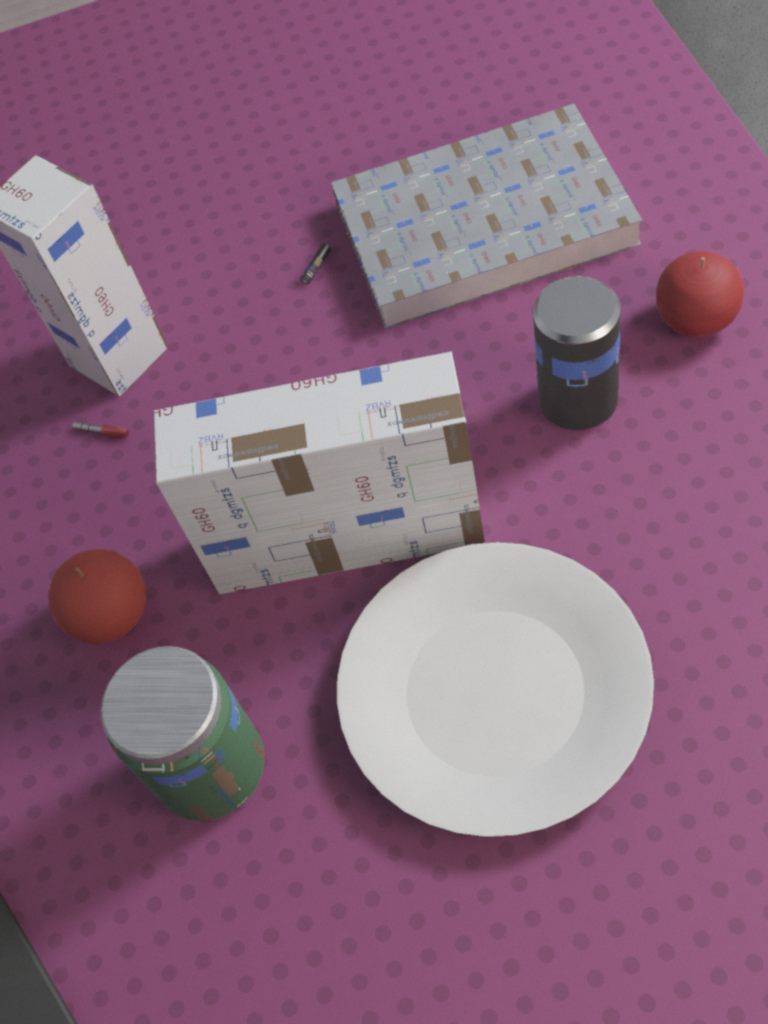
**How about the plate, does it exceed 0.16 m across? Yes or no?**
Yes

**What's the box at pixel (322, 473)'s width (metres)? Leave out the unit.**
0.216

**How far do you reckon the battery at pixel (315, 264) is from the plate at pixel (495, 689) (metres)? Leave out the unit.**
0.459

